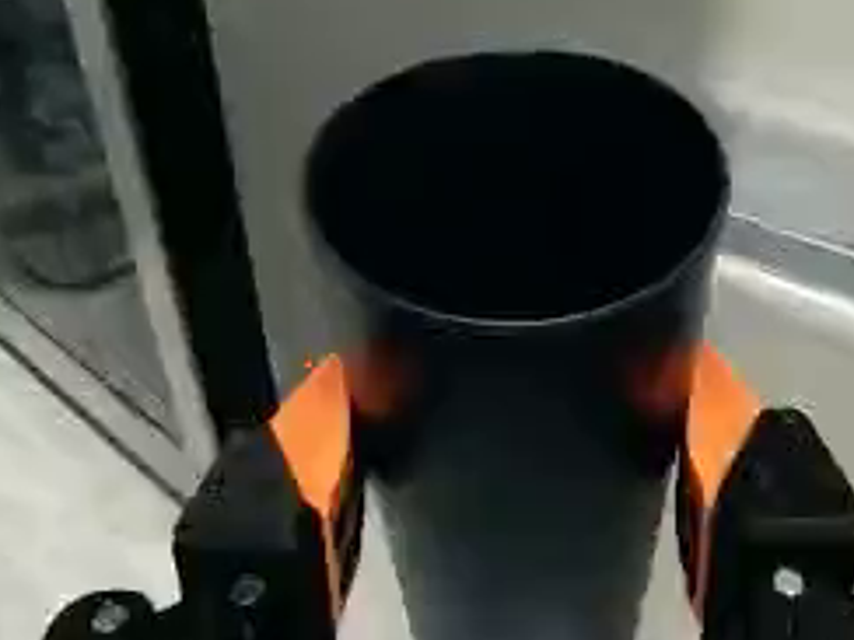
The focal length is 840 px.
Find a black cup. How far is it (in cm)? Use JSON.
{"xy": [516, 208], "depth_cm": 20.5}
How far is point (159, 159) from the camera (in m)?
0.252
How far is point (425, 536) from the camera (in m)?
0.176
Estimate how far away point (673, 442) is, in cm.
17.2
